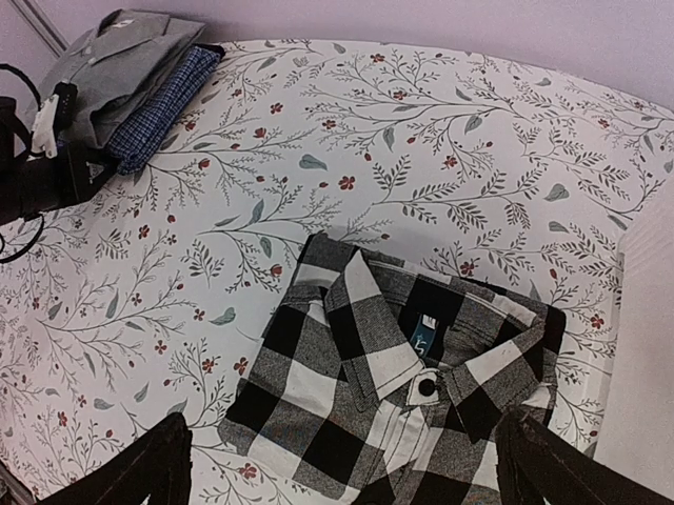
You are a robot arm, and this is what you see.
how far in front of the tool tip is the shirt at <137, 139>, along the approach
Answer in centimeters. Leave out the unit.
33.3
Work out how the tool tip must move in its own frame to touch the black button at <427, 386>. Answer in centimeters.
6.0 to the right / 9.7 down / 10.7 forward
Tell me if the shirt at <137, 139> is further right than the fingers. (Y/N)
N
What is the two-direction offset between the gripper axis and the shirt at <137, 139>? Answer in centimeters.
24.3 to the left / 5.0 up
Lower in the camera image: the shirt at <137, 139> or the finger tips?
the finger tips
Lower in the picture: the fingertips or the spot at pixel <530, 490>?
the spot at pixel <530, 490>
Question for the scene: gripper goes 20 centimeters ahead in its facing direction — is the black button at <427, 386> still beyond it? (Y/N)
N
